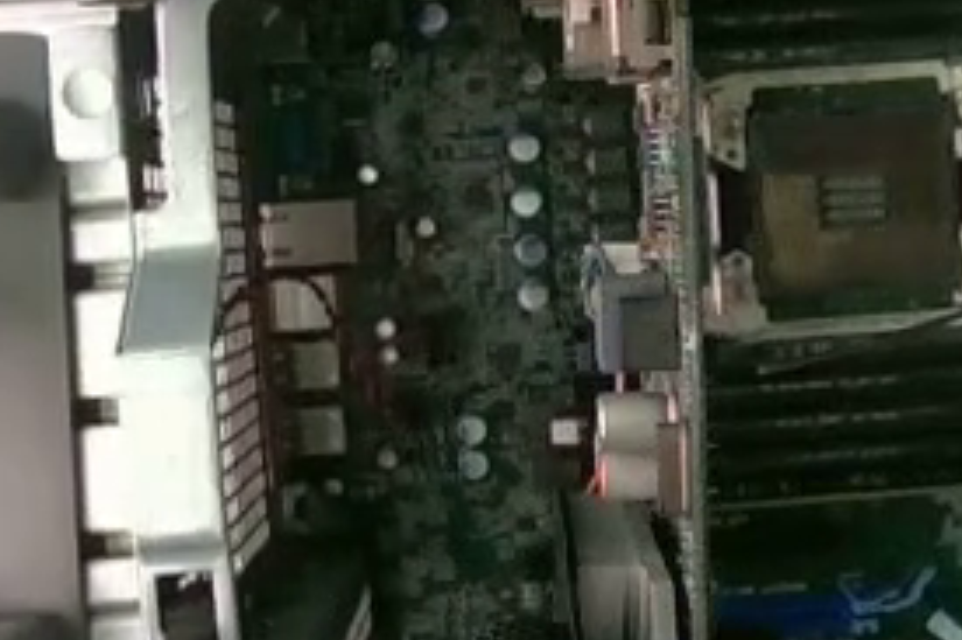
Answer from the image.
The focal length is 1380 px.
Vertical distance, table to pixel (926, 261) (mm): 19
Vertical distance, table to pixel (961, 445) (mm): 19
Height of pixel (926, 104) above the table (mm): 19
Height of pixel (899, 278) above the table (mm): 19
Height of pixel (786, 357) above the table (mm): 18
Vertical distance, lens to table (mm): 406
